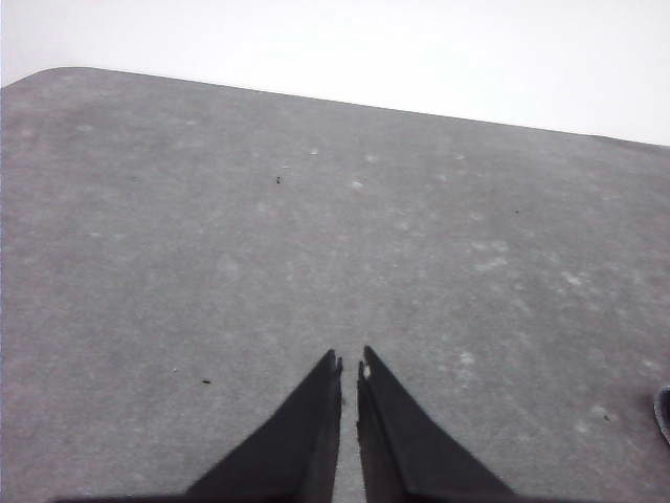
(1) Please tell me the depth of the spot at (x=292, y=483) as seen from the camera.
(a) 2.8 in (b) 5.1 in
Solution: a
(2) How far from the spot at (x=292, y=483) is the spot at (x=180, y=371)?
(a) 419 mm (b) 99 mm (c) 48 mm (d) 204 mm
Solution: d
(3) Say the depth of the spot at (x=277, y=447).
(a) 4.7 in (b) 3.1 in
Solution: b
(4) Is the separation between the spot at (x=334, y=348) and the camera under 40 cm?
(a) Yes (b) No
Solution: a
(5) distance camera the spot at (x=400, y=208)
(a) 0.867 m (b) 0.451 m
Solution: b
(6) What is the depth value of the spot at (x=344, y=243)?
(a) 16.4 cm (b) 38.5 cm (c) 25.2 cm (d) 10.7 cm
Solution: b
